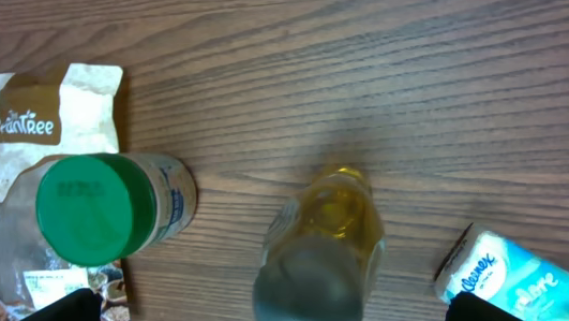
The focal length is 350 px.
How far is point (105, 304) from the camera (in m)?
0.268
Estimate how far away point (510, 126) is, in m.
0.224
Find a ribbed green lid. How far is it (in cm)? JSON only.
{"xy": [96, 206], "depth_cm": 19.6}
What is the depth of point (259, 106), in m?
0.257
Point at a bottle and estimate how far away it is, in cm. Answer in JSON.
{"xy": [325, 246], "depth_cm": 10.3}
